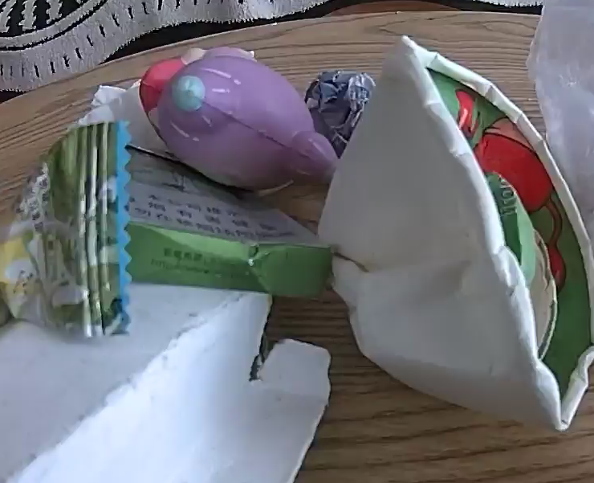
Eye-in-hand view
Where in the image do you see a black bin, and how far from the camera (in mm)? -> The camera can't see the black bin from here.
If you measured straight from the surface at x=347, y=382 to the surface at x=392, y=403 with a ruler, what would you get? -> 14 millimetres or so.
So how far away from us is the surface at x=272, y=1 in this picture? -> About 768 millimetres from the camera.
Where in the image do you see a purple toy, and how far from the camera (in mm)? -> x=240, y=116, 139 millimetres
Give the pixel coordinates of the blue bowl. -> I can't answer that: there isn't a blue bowl in the photo.
